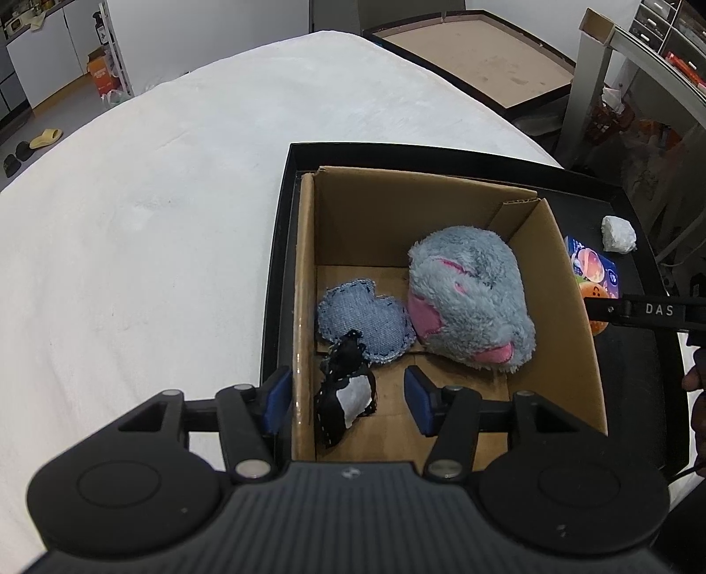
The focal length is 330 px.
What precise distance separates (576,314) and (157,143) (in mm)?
478

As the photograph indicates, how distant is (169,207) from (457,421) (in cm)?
32.7

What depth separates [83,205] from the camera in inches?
11.74

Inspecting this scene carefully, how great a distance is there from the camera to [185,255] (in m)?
0.268

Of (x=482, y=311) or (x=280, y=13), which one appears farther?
(x=280, y=13)

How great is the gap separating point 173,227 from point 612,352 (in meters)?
0.443

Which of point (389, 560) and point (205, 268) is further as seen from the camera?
point (205, 268)

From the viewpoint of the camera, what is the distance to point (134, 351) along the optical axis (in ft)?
0.728

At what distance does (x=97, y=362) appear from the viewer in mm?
213

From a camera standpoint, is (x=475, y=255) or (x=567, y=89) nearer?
(x=475, y=255)

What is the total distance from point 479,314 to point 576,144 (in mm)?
572

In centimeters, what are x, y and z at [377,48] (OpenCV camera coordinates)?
(5.3, -44.4, 47.5)

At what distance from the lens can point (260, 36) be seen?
1.166 metres

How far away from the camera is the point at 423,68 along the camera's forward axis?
440mm

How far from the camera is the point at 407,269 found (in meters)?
0.256

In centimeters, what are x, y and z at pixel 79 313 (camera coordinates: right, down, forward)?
(-25.3, 1.9, 23.3)

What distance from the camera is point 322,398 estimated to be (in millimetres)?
171

